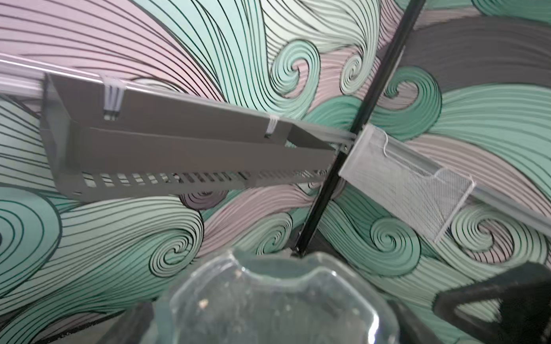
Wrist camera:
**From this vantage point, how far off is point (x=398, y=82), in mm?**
745

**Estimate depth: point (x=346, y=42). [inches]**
23.3

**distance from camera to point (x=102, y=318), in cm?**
49.7

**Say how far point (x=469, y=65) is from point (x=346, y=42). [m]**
0.313

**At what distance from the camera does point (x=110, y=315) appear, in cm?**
50.6

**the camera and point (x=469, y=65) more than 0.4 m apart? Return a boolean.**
true

